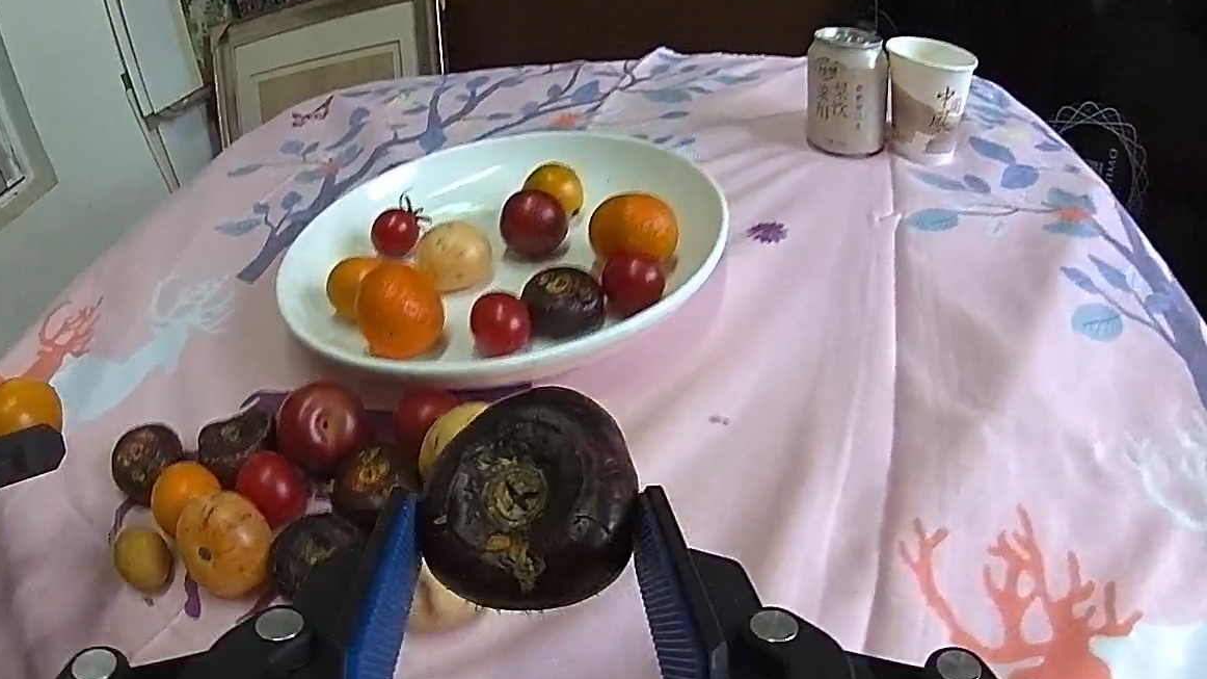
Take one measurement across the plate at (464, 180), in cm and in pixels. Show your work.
Real span ≈ 24.4 cm
Opposite edges: (278, 300), (727, 223)
Apparent span = sqrt((727 - 278)^2 + (300 - 223)^2) = 456 px
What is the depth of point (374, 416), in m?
0.297
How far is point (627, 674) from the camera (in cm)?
18.4
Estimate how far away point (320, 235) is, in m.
0.394
